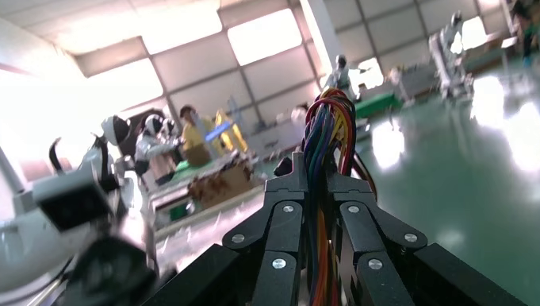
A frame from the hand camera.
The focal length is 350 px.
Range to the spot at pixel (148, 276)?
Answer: The spot at pixel (148, 276) sits about 311 millimetres away.
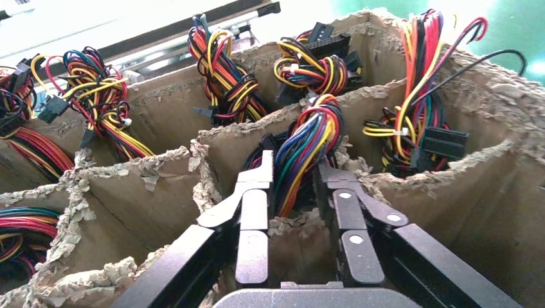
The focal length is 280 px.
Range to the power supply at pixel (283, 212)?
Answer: The power supply at pixel (283, 212) sits about 152 millimetres away.
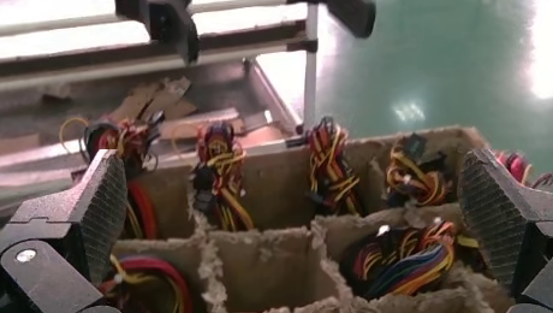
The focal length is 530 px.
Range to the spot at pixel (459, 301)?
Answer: The spot at pixel (459, 301) sits about 397 millimetres away.
